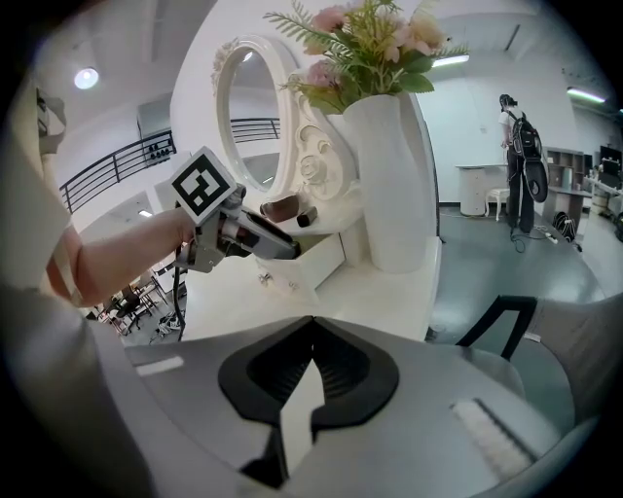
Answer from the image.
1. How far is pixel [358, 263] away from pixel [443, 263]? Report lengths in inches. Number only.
61.2
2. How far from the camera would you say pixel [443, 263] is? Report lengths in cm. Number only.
120.1
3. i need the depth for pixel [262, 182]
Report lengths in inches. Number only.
24.0
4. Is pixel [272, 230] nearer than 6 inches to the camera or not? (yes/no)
No.
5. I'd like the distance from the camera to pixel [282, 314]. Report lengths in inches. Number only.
8.0
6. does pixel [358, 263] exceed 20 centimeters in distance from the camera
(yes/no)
Yes.
